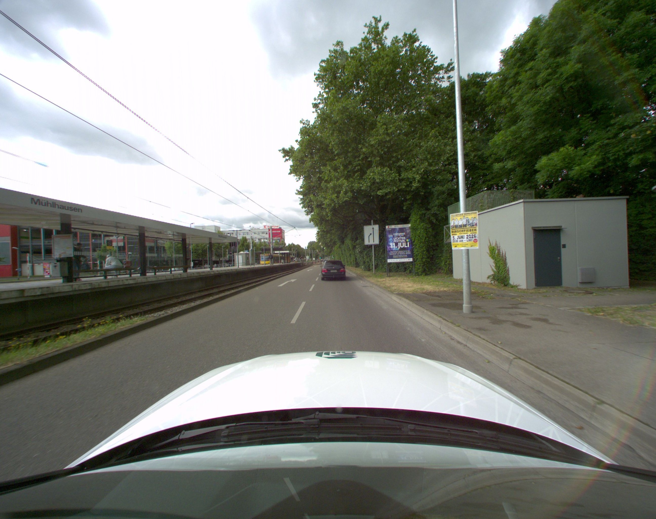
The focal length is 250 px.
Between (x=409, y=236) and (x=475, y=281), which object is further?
(x=409, y=236)

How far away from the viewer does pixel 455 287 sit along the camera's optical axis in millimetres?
9870

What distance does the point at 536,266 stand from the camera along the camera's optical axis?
9415 millimetres

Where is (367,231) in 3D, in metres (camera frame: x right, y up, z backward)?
(3.04, 2.26, -21.20)

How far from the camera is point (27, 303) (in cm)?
726

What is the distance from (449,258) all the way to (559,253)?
6991mm

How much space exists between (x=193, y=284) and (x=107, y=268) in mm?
4256

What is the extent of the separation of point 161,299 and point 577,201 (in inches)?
692

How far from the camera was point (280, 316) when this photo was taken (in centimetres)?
672

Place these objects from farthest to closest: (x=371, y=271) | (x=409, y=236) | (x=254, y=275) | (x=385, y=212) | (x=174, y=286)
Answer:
(x=254, y=275) > (x=371, y=271) > (x=385, y=212) > (x=409, y=236) > (x=174, y=286)

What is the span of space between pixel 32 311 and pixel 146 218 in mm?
5450

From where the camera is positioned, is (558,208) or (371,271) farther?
(371,271)

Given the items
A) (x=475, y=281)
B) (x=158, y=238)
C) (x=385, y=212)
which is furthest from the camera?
(x=385, y=212)

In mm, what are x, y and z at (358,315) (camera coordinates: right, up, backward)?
(704, -1526, -6644)

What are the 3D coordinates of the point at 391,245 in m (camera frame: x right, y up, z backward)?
(4.28, 0.87, -17.87)

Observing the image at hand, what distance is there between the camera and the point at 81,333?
5.01m

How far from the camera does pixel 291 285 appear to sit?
14.5 m

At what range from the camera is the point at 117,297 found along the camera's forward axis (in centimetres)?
1022

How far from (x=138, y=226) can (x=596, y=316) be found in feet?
51.4

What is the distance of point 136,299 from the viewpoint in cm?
1117

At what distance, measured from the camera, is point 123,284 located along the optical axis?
975 cm

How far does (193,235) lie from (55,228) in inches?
240

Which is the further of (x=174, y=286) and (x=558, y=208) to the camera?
(x=174, y=286)
